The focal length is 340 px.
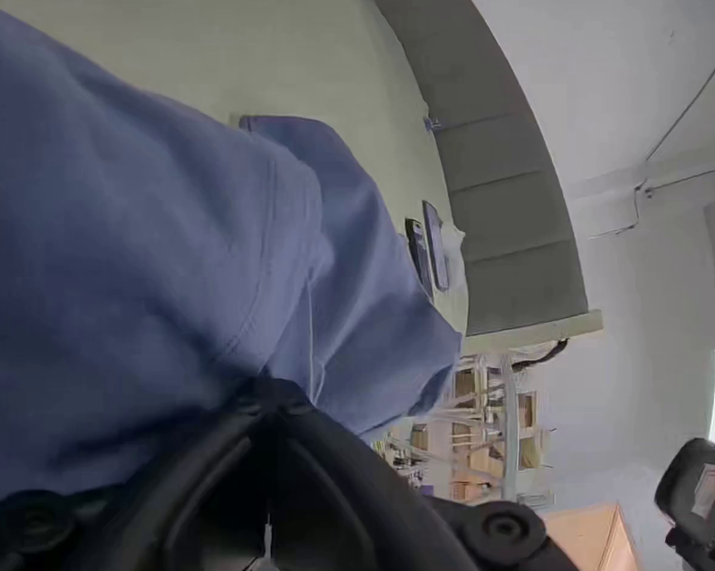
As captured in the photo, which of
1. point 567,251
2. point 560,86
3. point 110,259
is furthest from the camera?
point 560,86

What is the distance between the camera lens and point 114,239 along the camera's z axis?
8.0cm

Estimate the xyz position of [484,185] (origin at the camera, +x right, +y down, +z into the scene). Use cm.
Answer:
(30.2, -21.9, 75.1)

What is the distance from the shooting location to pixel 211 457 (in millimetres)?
73

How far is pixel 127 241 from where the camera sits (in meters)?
0.083

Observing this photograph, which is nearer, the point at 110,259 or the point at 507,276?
the point at 110,259

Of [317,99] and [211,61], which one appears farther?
[317,99]

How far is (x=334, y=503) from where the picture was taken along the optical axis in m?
0.067

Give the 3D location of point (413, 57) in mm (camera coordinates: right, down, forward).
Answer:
(185, -616, 808)

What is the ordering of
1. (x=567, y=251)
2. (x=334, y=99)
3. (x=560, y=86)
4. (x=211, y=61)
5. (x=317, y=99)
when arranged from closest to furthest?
(x=211, y=61)
(x=317, y=99)
(x=334, y=99)
(x=567, y=251)
(x=560, y=86)

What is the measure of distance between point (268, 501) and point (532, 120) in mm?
907

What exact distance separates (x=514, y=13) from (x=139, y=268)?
1.783 metres

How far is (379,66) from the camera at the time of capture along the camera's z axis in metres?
0.516

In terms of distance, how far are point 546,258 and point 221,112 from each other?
2.484 ft

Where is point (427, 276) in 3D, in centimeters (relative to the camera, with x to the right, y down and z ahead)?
(10.6, -1.3, 51.8)

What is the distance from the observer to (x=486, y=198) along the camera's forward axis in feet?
2.454

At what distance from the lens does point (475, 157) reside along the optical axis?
75.6cm

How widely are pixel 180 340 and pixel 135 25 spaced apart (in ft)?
0.414

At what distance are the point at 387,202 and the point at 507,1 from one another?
1.445 metres

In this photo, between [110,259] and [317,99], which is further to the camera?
[317,99]

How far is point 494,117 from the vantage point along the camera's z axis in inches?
29.38

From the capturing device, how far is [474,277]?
759 mm

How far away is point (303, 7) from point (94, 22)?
0.270 metres
